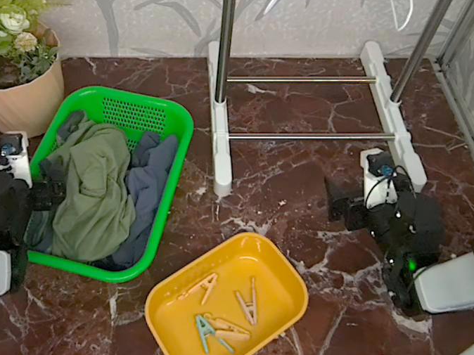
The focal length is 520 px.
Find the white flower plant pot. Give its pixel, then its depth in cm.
(8, 53), 99.5 cm
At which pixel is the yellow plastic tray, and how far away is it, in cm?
(228, 299), 86.4 cm
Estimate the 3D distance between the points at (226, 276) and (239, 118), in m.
0.357
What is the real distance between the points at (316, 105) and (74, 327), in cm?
67.1
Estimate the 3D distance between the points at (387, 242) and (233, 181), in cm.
30.3
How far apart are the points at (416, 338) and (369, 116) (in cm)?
46.0
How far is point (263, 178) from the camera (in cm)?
102.7
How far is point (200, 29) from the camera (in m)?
1.214
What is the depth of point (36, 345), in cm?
83.1
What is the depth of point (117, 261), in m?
0.898
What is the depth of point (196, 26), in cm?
120.6
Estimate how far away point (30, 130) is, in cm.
104.4
